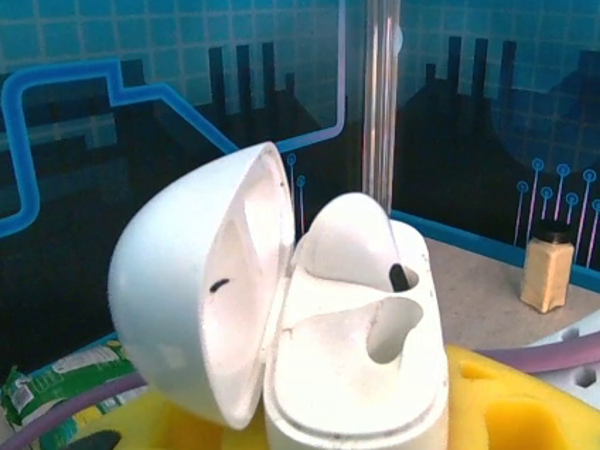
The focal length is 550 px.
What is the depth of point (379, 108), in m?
0.915
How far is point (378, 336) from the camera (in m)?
0.067
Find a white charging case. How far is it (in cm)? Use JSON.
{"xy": [357, 381], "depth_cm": 5.7}
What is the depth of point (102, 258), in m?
0.605
